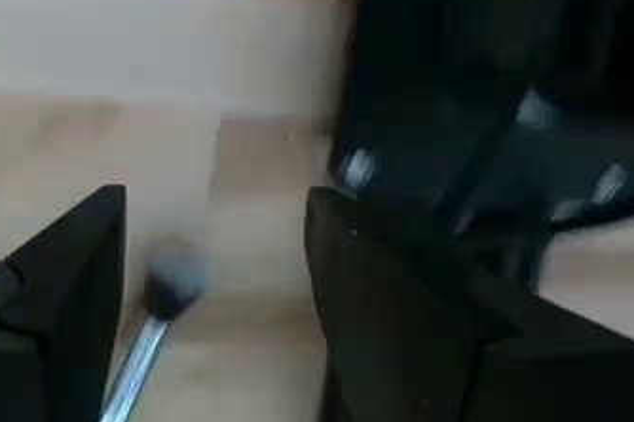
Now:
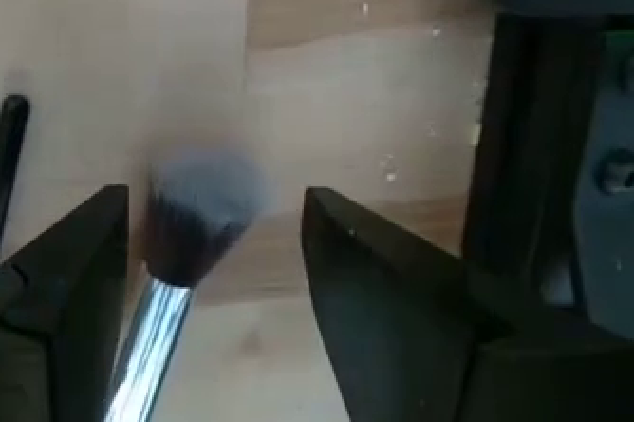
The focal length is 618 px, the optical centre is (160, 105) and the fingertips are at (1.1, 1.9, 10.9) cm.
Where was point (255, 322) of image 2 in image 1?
[201, 362]
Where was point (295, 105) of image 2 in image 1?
[235, 230]
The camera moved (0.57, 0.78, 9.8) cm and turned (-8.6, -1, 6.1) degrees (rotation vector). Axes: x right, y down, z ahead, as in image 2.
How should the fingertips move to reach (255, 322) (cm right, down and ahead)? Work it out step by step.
In image 1: (201, 362)
Lens distortion: small
With the camera's turn undone = (201, 362) rotated by (8.6, 1, -6.1) degrees = (231, 253)
Parallax in y = 253 - 322 = -69 px
Pixels from centre = 253 - 105 = 148 px
Depth = (focal length · move down - pixels from centre · move ahead) / parallax = (618 · 0.78 - 148 · 9.8) / (-69) = (482.04 - 1450.4) / (-69) = -968.36 / (-69) = 14.0 cm
Right of the camera = (x - centre x) · depth / focal length = (255 - 160) · 14.0 / 618 = 2.2 cm
Down from the camera = (y - centre y) · depth / focal length = (322 - 105) · 14.0 / 618 = 4.9 cm
From the fingertips = (right, down, depth) - fingertips = (2.2, 4.9, 14.0) - (1.1, 1.9, 10.9) = (1.1, 3.0, 3.1) cm
Between the fingers? no
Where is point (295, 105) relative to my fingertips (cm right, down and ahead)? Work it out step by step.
In image 1: (235, 230)
Lens distortion: small
With the camera's turn undone = (235, 230) rotated by (8.6, 1, -6.1) degrees = (252, 127)
Parallax in x = 252 - 295 = -43 px
Pixels from centre = 252 - 160 = 92 px
Depth = (focal length · move right - pixels from centre · move ahead) / parallax = (618 · 0.57 - 92 · 9.8) / (-43) = (352.26 - 901.6) / (-43) = -549.34 / (-43) = 12.8 cm
Right of the camera = (x - centre x) · depth / focal length = (295 - 160) · 12.8 / 618 = 2.8 cm
Down from the camera = (y - centre y) · depth / focal length = (105 - 105) · 12.8 / 618 = 0.0 cm
From the fingertips = (right, down, depth) - fingertips = (2.8, 0.0, 12.8) - (1.1, 1.9, 10.9) = (1.7, -1.9, 1.9) cm
Between the fingers? no
